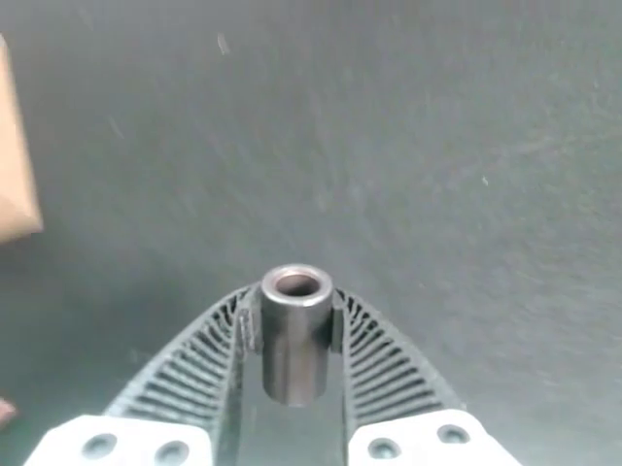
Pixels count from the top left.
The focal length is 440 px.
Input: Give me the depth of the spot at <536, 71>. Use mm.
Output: 280 mm
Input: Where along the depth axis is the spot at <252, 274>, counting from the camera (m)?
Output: 0.232 m
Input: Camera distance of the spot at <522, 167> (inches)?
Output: 10.0 in
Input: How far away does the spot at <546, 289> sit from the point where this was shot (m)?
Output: 0.228 m
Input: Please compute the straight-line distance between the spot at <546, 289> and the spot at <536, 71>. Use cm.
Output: 14.4 cm
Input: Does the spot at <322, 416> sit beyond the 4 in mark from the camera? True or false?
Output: True
